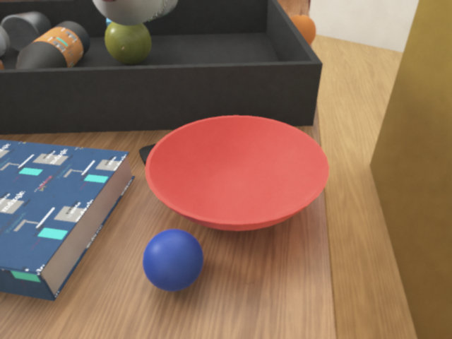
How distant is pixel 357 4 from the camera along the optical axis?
8.375 ft

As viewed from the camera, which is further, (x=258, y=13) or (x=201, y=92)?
(x=258, y=13)

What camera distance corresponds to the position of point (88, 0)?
2.169 feet

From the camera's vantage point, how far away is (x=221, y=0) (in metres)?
0.666

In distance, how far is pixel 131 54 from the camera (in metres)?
0.532

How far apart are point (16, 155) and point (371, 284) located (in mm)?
933

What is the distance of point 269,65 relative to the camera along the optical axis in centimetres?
35.1

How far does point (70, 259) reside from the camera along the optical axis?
236 mm

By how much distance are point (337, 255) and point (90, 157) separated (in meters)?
0.896

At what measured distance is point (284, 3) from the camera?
0.946 metres

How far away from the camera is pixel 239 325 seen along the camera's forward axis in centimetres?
20.5

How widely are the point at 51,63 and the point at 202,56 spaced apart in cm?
24.3

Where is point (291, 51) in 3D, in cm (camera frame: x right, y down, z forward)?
(9.1, -16.4, 46.3)

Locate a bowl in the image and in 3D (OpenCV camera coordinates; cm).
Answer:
[236, 171], at (1.1, 0.2, 32.1)

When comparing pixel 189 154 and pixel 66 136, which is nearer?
pixel 189 154

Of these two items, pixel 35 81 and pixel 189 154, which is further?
pixel 35 81

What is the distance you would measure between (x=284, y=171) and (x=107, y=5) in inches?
11.23

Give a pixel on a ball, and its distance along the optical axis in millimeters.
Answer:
(173, 260), 202 millimeters

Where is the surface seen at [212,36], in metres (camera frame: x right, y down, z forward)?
(-0.027, -0.277, 0.692)
